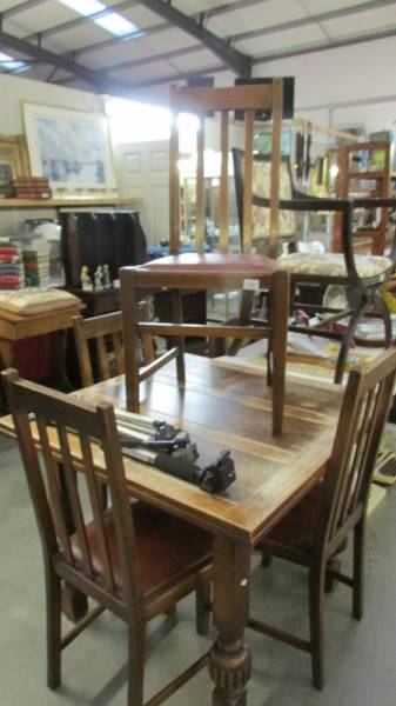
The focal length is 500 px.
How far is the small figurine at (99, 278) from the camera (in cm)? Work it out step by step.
Endpoints: (98, 265), (98, 289)
Real size ≈ 17.0 cm
Apparent size = 289 - 265 = 24 px
Depth = focal length × real size / apparent size = 500 × 17.0 / 24 = 354.2 cm
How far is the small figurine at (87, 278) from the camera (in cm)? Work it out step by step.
Endpoints: (82, 266), (90, 291)
Real size ≈ 19.0 cm
Apparent size = √((90 - 82)² + (291 - 266)²) = 26 px
Depth = focal length × real size / apparent size = 500 × 19.0 / 26 = 365.4 cm
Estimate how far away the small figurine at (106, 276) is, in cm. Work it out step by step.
Endpoints: (103, 264), (107, 288)
Real size ≈ 17.8 cm
Apparent size = √((107 - 103)² + (288 - 264)²) = 24 px
Depth = focal length × real size / apparent size = 500 × 17.8 / 24 = 370.8 cm
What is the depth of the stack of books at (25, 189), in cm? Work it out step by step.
Endpoints: (0, 188), (50, 188)
Real size ≈ 36.3 cm
Apparent size = 50 - 0 = 50 px
Depth = focal length × real size / apparent size = 500 × 36.3 / 50 = 363.0 cm
